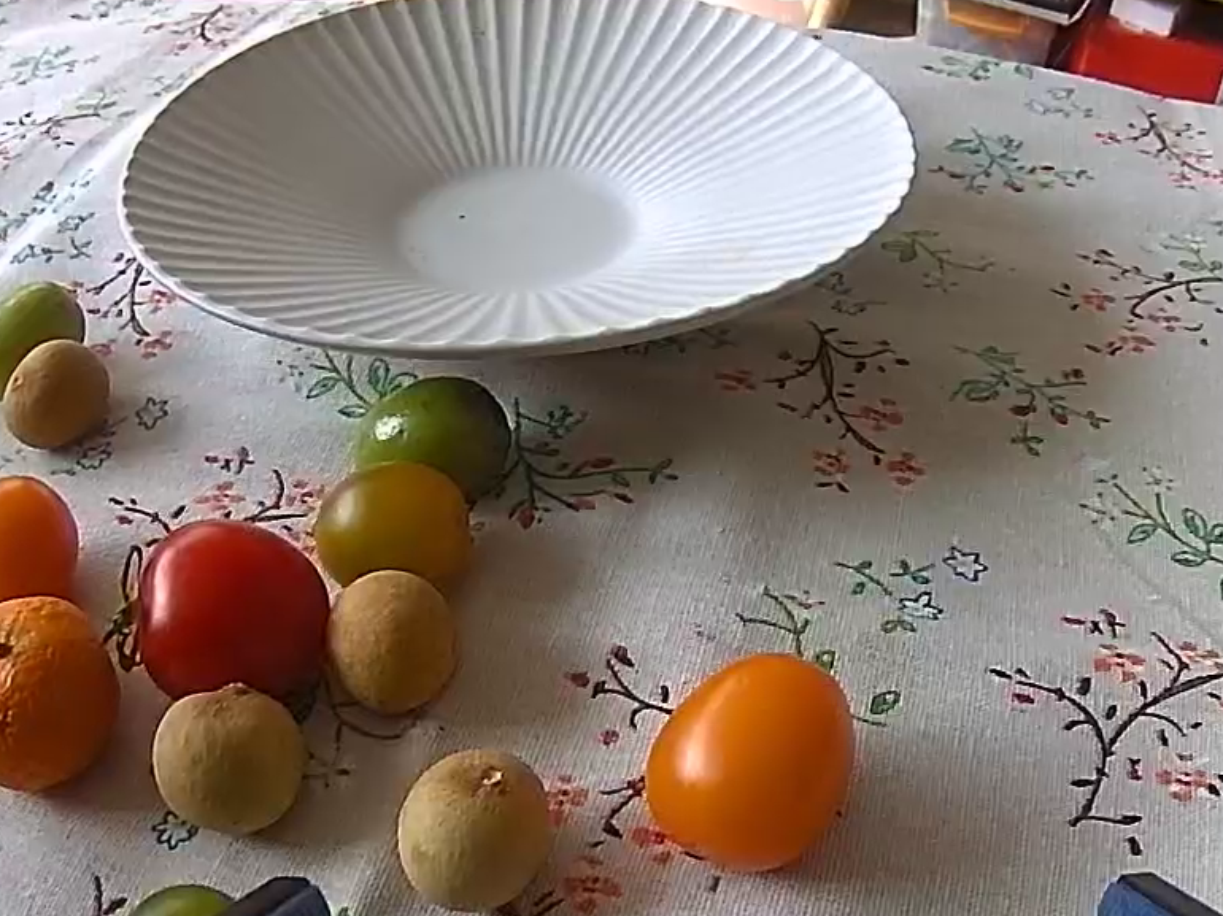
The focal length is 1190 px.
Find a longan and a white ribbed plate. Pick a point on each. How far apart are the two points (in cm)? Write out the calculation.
Longan: at (474, 826), depth ≈ 18.0 cm
White ribbed plate: at (515, 167), depth ≈ 33.3 cm
Offset in the image plane ≈ 16.8 cm
Depth offset = 33.3 - 18.0 = 15.3 cm
Straight-line distance = √(offset in the image plane² + depth offset²) = √(16.8² + 15.3²) = 22.7 cm
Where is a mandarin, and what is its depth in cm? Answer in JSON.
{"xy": [27, 689], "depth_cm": 18.4}
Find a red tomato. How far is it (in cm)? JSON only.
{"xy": [231, 608], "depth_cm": 19.7}
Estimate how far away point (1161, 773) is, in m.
0.213
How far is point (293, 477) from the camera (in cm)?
25.7
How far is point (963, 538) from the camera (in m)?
0.252
